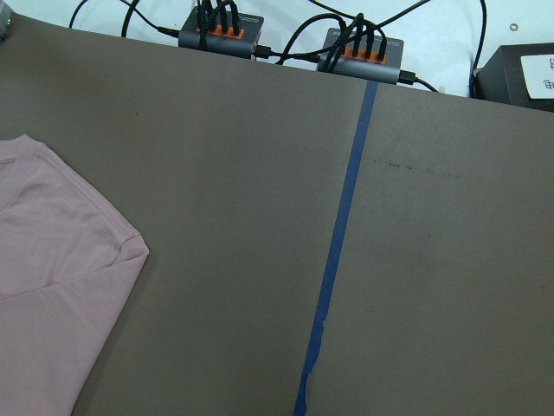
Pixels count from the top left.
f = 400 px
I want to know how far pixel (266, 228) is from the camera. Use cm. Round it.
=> ~36 centimeters
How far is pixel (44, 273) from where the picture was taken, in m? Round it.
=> ~0.36 meters
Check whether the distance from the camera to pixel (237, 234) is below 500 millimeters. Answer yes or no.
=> yes
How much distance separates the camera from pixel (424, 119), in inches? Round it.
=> ~15 inches
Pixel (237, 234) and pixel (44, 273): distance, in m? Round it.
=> ~0.18 meters
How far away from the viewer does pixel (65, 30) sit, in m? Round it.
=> ~0.41 meters
